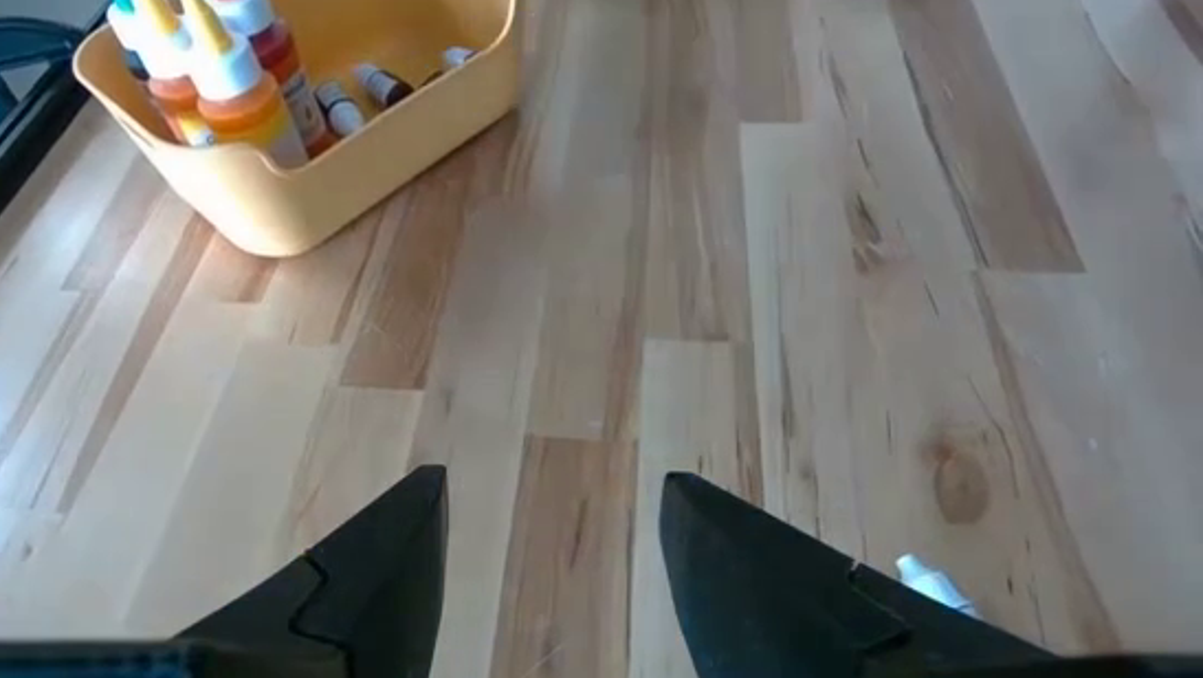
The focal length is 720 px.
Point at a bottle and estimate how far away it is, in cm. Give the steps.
Location: (243, 108)
Edge pixels: (199, 103), (258, 66)
Span in pixels = sqrt((258 - 199)^2 + (103 - 66)^2) = 70 px
Actual span: about 2.9 cm
Distance = focal length * actual span / span in pixels = 720 * 2.9 / 70 = 29.8 cm
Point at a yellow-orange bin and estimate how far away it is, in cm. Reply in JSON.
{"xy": [383, 23], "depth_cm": 42.9}
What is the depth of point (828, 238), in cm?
31.7
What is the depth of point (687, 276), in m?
0.315
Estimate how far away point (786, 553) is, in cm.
7.6
